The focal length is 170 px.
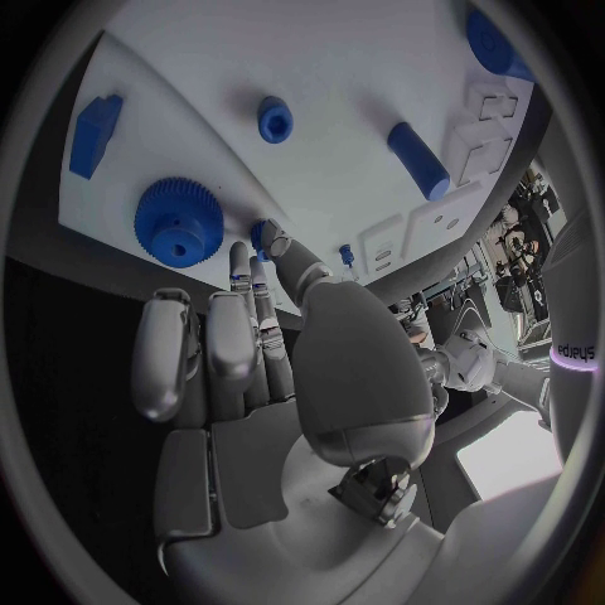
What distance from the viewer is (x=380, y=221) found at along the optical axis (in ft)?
0.513

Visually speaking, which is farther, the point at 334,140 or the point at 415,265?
the point at 415,265

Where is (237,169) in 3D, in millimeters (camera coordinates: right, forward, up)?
(-35, 83, 61)

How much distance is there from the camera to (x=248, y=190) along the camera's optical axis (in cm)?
9.7

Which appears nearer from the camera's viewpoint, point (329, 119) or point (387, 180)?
point (329, 119)

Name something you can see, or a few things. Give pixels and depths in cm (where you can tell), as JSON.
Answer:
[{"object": "blue gear", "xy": [180, 221], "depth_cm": 7.8}, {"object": "blue block", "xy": [95, 132]}, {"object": "cylinder", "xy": [417, 159], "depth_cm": 6.0}, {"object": "round peg", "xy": [275, 120], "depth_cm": 4.9}]

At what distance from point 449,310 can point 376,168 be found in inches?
61.41

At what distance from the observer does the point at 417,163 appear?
6.0 cm

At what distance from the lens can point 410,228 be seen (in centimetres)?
17.2

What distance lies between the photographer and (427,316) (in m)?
1.201

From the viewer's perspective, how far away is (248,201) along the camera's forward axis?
10.4 cm

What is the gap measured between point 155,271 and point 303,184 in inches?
5.82

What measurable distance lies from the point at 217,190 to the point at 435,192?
0.121 meters

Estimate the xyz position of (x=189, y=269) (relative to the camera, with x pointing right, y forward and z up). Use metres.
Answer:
(-0.103, 0.141, 0.025)

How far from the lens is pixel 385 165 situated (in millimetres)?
93

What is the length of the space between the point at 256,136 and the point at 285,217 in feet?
0.210

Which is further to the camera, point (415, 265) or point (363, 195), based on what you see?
point (415, 265)

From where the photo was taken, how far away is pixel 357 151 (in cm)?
8.2
